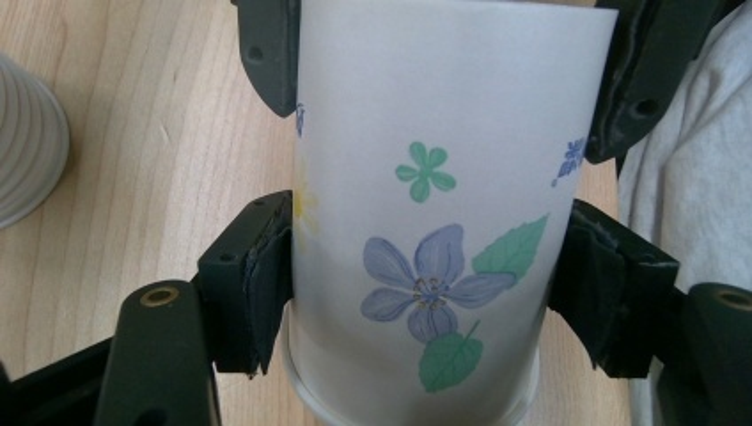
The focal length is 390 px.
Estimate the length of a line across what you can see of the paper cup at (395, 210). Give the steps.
True size ≈ 4.3 cm
Edges: (295, 205), (566, 221)
Apparent size = √((566 - 295)² + (221 - 205)²) = 271 px
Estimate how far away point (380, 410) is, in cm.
6.5
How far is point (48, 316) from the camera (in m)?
0.14
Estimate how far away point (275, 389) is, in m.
0.15
